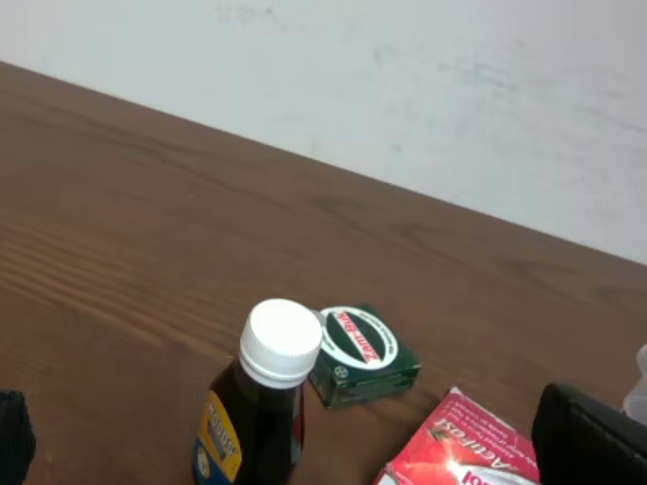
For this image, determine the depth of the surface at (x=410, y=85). That's 56.3 cm.
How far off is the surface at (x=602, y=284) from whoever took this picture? That's 56.4 cm.
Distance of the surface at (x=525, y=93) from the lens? Its depth is about 55.3 cm.
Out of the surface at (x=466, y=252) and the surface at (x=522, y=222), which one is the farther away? That's the surface at (x=522, y=222).
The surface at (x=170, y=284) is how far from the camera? Close to 37.0 cm.
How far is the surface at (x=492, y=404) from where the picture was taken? That's 37.1 cm.
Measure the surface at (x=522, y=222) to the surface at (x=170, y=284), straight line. Just about 42.1 cm.
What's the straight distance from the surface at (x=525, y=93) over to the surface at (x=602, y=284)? I get 20.8 cm.
